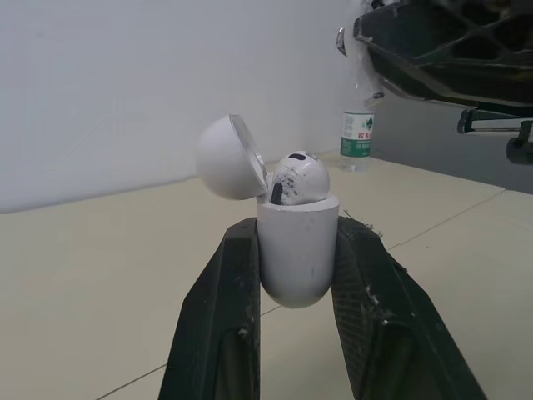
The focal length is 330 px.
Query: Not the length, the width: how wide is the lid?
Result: Roughly 15 mm
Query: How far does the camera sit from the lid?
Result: Roughly 74 mm
